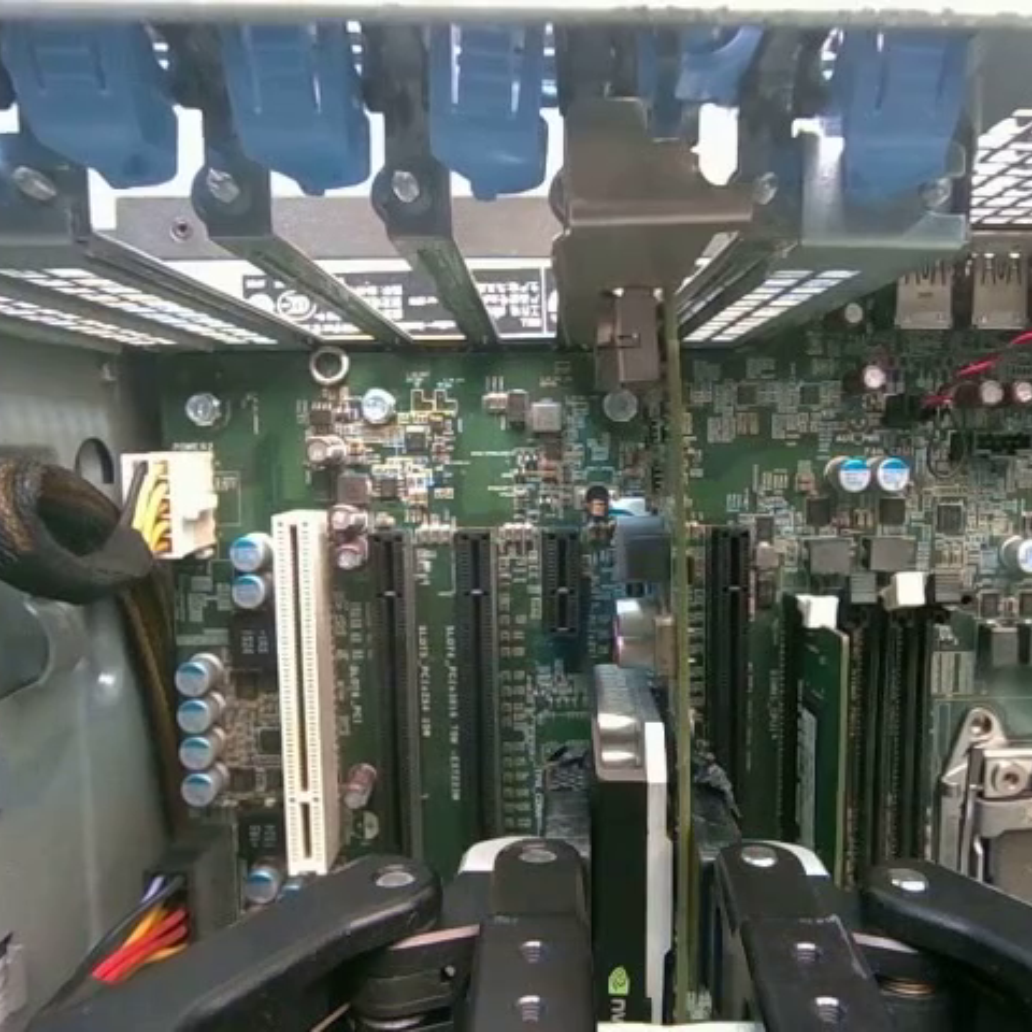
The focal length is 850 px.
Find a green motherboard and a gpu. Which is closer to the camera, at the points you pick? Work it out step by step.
Green motherboard: pixel (914, 579), depth ≈ 19.6 cm
Gpu: pixel (628, 826), depth ≈ 12.5 cm
Compare the depths: 12.5 < 19.6
Answer: gpu
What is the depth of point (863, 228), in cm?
9.9
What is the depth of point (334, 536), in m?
0.20
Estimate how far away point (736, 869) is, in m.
0.10
